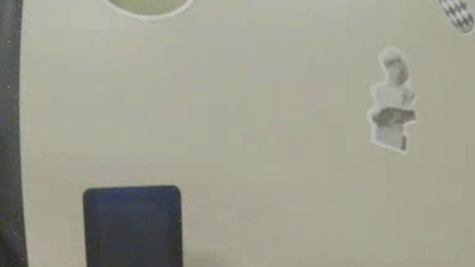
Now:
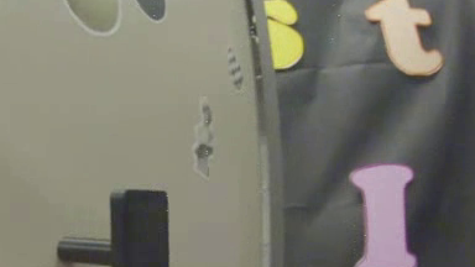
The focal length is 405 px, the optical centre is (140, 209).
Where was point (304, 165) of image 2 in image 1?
hidden
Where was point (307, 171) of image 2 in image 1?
hidden
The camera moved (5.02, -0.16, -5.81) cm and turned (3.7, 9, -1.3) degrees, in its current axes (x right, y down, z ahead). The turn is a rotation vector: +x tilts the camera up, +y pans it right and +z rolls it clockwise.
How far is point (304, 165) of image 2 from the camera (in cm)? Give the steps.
Match in image 1: hidden, so can't triangulate
Estimated depth ≈ 88.8 cm
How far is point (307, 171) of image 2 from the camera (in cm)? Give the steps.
Match in image 1: hidden, so can't triangulate
Estimated depth ≈ 88.7 cm
